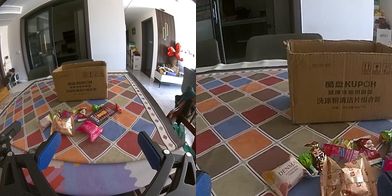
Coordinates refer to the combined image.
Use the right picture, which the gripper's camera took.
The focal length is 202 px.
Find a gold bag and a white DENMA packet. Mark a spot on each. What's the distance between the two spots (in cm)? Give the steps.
Gold bag: at (345, 178), depth ≈ 24.5 cm
White DENMA packet: at (287, 175), depth ≈ 27.0 cm
Gap across the image ≈ 7.6 cm
Depth gap = 27.0 - 24.5 = 2.5 cm
Total distance = √(gap across the image² + depth gap²) = √(7.6² + 2.5²) = 8.0 cm
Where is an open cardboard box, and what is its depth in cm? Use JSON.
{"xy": [344, 85], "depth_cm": 36.9}
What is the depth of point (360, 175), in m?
0.252
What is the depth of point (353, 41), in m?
0.465
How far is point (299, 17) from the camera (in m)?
1.447
